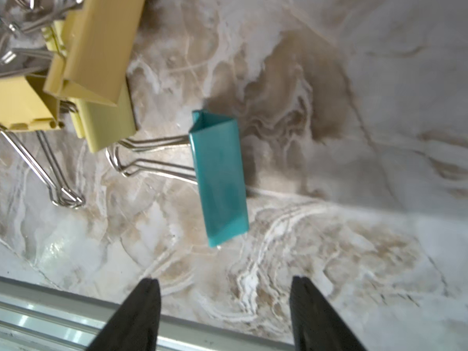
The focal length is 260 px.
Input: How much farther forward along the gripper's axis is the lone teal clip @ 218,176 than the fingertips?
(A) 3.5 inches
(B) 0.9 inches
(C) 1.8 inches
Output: B
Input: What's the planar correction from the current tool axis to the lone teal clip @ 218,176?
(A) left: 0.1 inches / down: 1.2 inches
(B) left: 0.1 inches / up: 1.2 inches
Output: B
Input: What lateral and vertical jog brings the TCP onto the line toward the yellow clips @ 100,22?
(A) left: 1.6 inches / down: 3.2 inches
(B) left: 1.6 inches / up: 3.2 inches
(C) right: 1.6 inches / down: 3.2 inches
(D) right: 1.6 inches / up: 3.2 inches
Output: B
